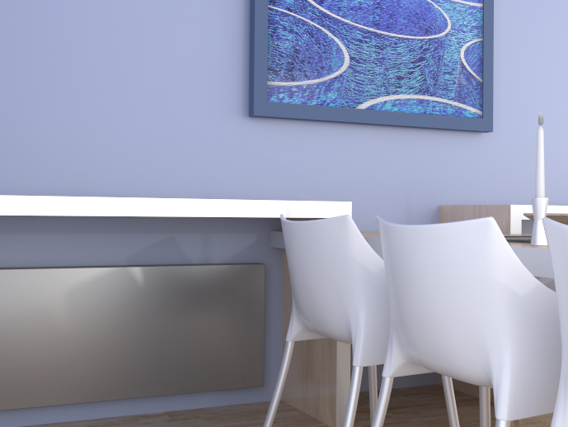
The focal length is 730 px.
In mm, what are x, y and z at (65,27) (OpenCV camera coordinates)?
(-827, -703, 2719)

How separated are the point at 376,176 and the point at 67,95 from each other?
141 centimetres

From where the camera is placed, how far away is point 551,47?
3806mm

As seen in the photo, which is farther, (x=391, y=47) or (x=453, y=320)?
(x=391, y=47)

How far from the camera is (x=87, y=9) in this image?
2.76m

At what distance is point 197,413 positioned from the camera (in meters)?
2.89

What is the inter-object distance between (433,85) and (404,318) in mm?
1822

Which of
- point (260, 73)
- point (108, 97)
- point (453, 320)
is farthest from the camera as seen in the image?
point (260, 73)

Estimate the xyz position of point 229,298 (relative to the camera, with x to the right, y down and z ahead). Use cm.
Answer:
(-22, 34, 294)

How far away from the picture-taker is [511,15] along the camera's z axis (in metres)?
3.69

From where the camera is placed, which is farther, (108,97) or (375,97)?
(375,97)

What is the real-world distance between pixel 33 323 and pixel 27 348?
9 cm

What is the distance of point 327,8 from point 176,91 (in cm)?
76

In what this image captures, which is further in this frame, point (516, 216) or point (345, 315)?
point (516, 216)

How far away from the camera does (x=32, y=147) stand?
2669 mm

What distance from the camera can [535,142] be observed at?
3.76 metres

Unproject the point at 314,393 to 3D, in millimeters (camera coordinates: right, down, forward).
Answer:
(118, 700, 2869)

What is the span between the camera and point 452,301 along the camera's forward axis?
166 centimetres

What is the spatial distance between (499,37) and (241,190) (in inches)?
62.1

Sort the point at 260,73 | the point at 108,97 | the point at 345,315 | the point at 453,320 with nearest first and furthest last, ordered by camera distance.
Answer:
the point at 453,320, the point at 345,315, the point at 108,97, the point at 260,73

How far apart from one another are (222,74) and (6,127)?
892 mm

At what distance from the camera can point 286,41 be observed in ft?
10.0

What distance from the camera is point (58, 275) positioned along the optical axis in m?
2.64
